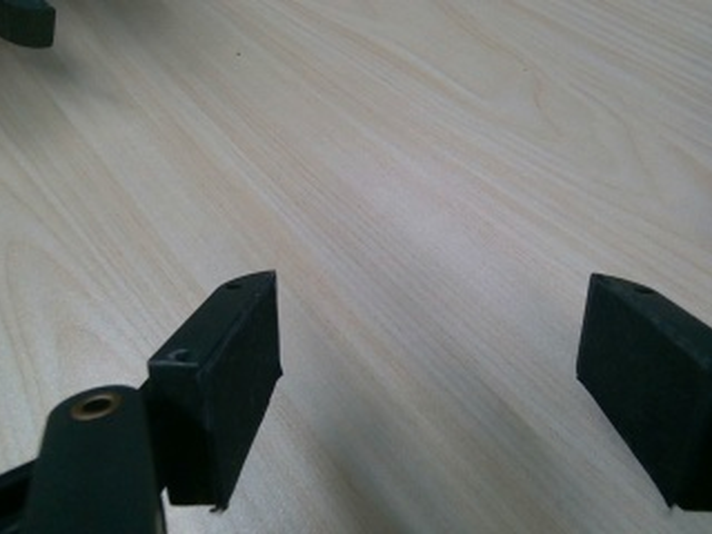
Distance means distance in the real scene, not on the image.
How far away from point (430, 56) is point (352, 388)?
0.465 ft

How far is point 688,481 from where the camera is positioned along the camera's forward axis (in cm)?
6.7

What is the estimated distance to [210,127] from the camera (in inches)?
7.31

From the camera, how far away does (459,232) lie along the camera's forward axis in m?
0.15

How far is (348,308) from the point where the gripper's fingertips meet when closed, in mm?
33

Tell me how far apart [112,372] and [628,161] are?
0.17 meters

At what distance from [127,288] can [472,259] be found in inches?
4.15

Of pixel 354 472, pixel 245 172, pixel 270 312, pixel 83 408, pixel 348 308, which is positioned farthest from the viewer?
pixel 245 172

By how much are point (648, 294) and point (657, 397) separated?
19 millimetres

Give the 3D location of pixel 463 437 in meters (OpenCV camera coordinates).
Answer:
(0.027, 0.042, 0.118)

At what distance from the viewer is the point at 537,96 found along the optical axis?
0.591 feet

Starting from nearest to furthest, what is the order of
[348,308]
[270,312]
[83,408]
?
[83,408] → [270,312] → [348,308]

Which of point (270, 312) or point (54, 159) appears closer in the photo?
point (270, 312)

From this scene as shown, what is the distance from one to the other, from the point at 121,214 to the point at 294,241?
61 mm

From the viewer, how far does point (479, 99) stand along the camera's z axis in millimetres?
182

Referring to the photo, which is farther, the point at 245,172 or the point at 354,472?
the point at 245,172

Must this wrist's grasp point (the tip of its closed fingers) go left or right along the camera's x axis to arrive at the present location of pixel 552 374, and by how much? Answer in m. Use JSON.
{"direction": "right", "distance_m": 0.037}

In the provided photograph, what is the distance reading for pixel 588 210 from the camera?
15.1 centimetres

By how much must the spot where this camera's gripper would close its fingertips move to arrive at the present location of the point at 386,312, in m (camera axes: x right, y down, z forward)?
(-0.006, 0.004, 0.027)

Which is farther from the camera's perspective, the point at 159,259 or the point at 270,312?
the point at 159,259

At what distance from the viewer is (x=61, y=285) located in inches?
6.02

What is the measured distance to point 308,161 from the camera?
0.565ft

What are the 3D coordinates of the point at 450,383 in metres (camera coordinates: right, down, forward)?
(0.025, 0.031, 0.126)

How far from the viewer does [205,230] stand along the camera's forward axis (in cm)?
16.0

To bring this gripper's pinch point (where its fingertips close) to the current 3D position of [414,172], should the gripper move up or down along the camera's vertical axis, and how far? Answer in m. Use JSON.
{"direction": "up", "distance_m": 0.041}

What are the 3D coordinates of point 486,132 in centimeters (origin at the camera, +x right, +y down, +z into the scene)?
(4.7, -4.9, 17.3)

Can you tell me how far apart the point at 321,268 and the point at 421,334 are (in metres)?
0.04
